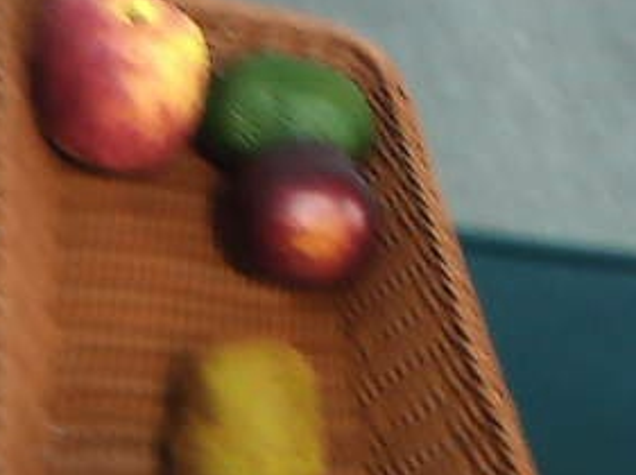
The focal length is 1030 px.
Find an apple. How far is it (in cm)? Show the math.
Pixel: (123, 59)
Endpoints: (35, 58), (203, 91)
Span in pixels = √((203 − 35)² + (91 − 58)²) = 171 px
Actual span ≈ 6.8 cm
Distance = focal length × actual span / span in pixels = 1030 × 6.8 / 171 = 41.0 cm
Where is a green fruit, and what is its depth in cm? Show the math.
Pixel: (274, 98)
Endpoints: (206, 107), (367, 104)
Span in pixels = √((367 − 206)² + (107 − 104)²) = 161 px
Actual span ≈ 7.1 cm
Distance = focal length × actual span / span in pixels = 1030 × 7.1 / 161 = 45.4 cm
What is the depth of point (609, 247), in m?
0.586
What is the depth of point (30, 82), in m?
0.417
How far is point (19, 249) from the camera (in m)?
0.362
